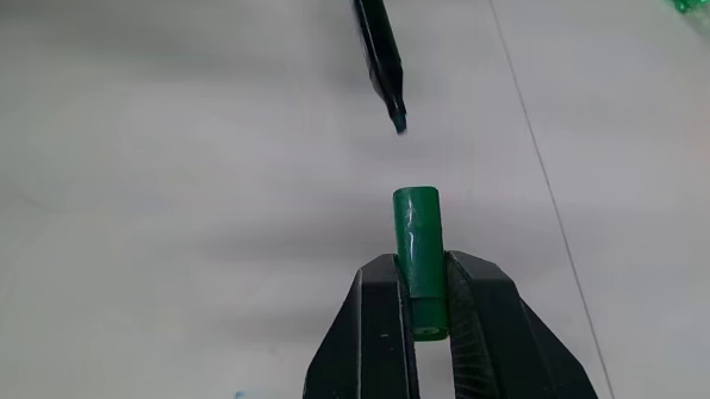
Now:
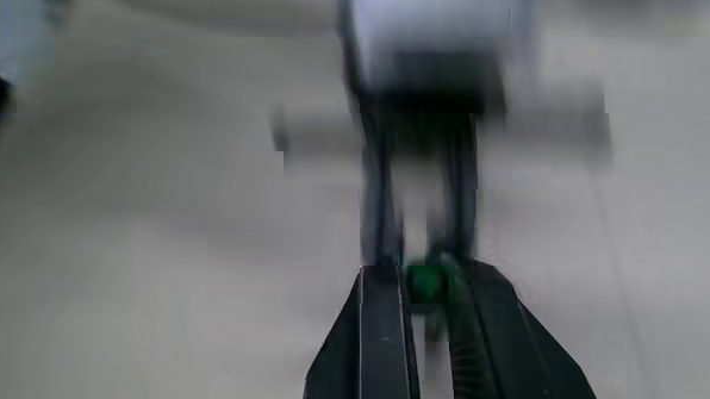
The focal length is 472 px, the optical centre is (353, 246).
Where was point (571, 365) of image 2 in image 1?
on the gripper
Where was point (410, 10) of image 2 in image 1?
out of view
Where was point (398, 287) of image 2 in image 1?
on the gripper
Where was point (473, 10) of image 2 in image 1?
out of view
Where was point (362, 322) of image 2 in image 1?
on the gripper
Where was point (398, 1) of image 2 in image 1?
out of view
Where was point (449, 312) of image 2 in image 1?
on the gripper
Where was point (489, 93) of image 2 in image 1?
out of view
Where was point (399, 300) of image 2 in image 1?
on the gripper
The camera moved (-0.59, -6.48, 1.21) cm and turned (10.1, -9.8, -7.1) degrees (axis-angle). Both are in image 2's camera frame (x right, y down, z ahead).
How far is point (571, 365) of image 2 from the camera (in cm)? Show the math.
In image 1: it moves with the camera, so can't triangulate
Depth ≈ 6.7 cm
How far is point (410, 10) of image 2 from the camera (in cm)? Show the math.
In image 1: out of view, so can't triangulate
Depth ≈ 10.5 cm
